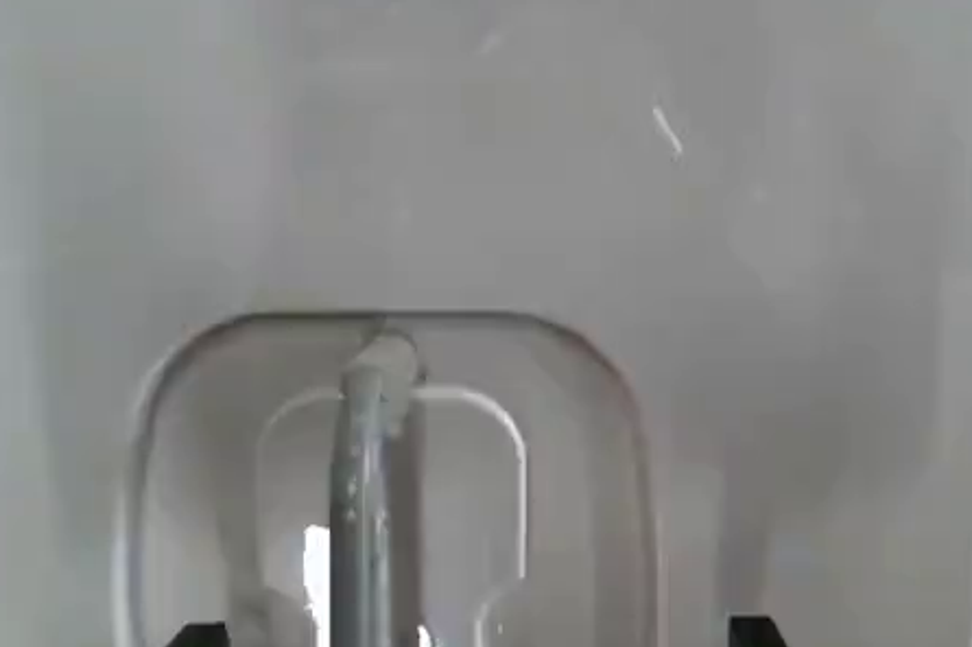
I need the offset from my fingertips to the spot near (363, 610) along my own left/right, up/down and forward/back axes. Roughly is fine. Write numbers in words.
Left: twenty-three millimetres, up: one millimetre, forward: three millimetres
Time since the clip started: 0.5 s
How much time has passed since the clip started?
0.5 seconds have passed since the clip started.
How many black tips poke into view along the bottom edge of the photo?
Two
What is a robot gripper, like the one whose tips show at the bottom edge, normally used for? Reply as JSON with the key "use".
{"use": "grasping and holding objects"}
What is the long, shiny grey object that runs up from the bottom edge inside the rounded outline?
A metallic-looking bar or tube
